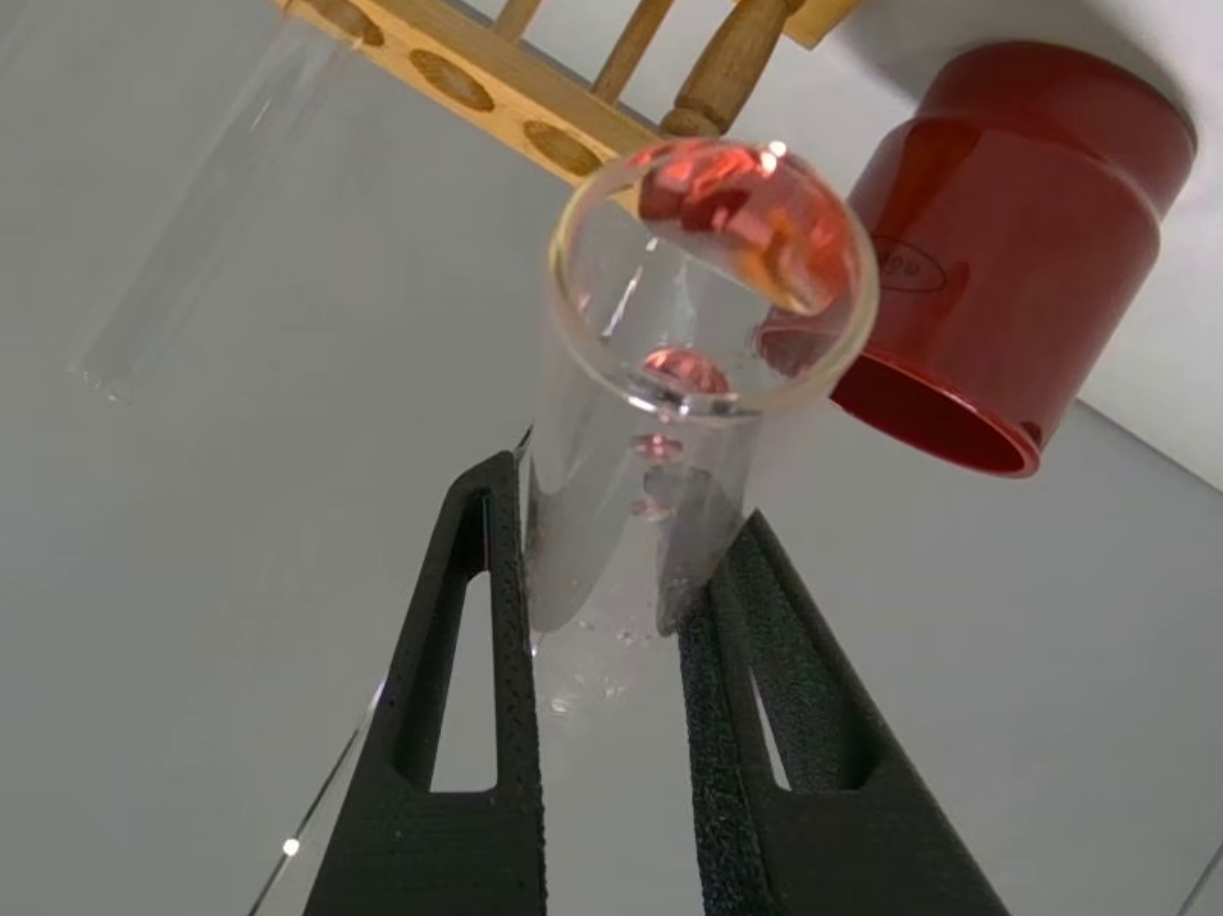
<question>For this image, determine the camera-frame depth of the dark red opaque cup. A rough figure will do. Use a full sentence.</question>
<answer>The camera is 237 mm from the dark red opaque cup.</answer>
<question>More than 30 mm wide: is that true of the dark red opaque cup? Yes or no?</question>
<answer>Yes.</answer>
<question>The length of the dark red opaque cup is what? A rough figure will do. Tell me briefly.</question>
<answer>About 114 mm.</answer>
